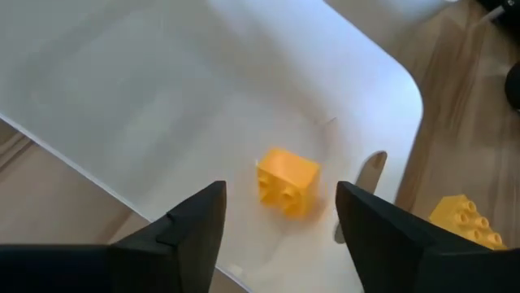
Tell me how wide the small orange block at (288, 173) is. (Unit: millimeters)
approximately 42 mm

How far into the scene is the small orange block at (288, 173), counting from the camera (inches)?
approximately 6.1 in

